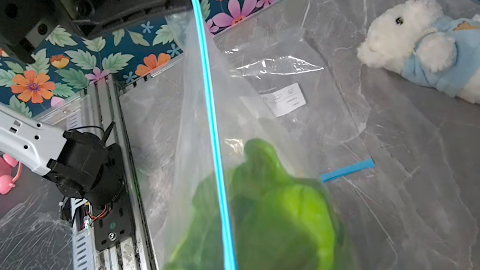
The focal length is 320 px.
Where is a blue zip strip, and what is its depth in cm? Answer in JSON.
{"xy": [366, 164], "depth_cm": 49.4}
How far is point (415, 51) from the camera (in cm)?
47.1
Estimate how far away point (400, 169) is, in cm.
47.5
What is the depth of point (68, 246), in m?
0.576
